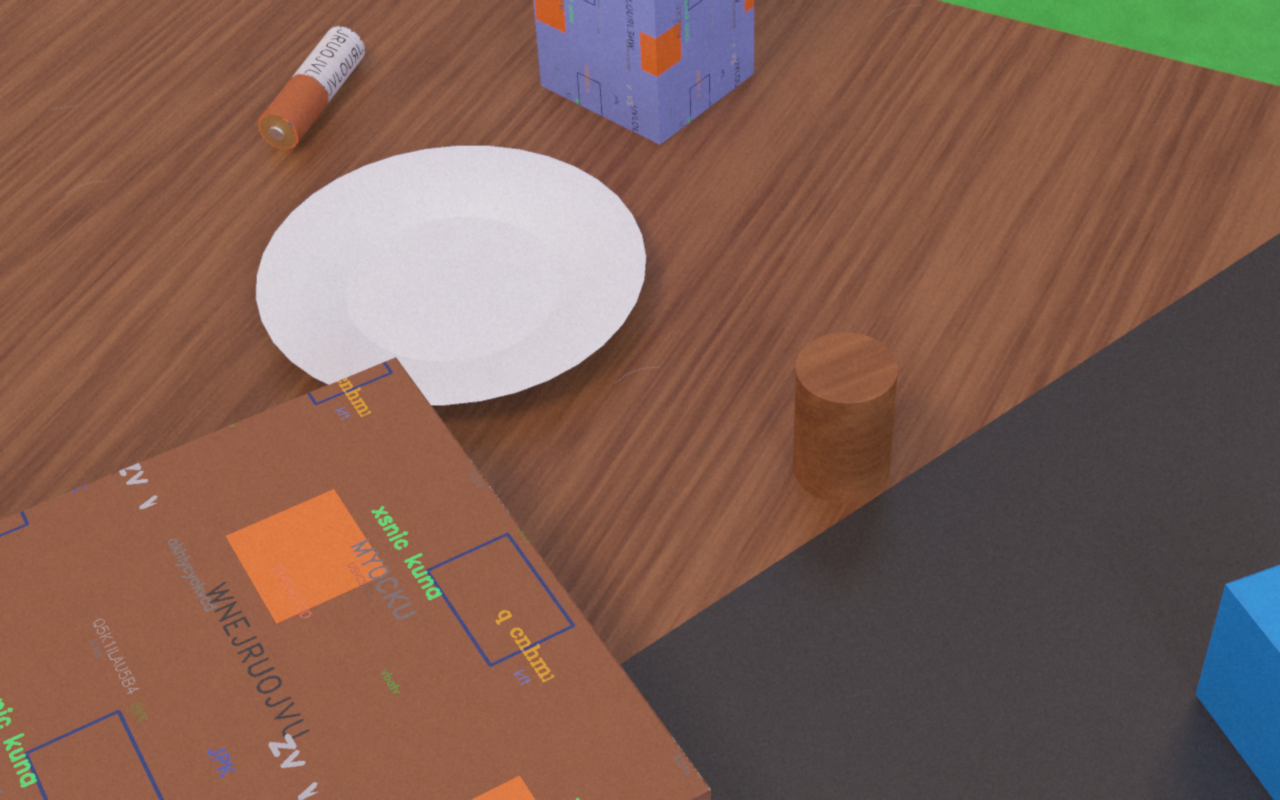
From this vantage point, how far off is the cylinder near [844, 416]?
[A] 30.0 centimeters
[B] 64.3 centimeters

[B]

what is distance between the plate near [453, 271] and the battery near [311, 88]
[A] 24.5 centimeters
[B] 12.3 centimeters
[C] 6.2 centimeters
[D] 49.0 centimeters

[B]

Please tell me the depth of the plate near [453, 271] as seen from the camera.
[A] 27.3 centimeters
[B] 16.4 centimeters
[C] 45.5 centimeters
[D] 75.8 centimeters

[D]

Estimate the distance from the camera to the spot at pixel [1014, 95].
[A] 39.1 centimeters
[B] 83.0 centimeters

[B]

